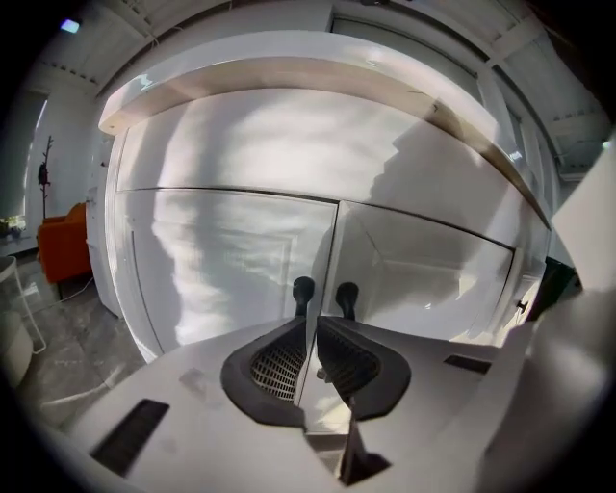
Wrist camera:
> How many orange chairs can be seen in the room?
one
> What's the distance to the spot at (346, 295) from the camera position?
The distance between the lens and the spot at (346, 295) is 11.2 centimeters.
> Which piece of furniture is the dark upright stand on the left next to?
the orange chair
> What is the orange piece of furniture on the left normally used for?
sitting on
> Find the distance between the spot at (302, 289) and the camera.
The camera sees the spot at (302, 289) at a depth of 11.4 centimeters.
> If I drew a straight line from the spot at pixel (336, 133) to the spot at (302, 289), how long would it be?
The distance from the spot at pixel (336, 133) to the spot at (302, 289) is 11.8 centimeters.
